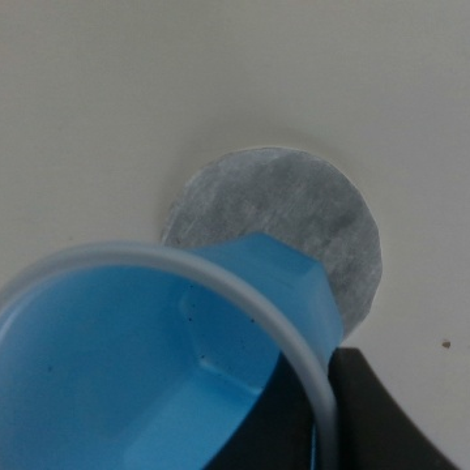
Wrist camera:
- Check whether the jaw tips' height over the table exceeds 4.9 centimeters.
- yes
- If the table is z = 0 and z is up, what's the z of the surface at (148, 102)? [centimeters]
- 0.0 centimeters
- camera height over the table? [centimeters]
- 23.7 centimeters
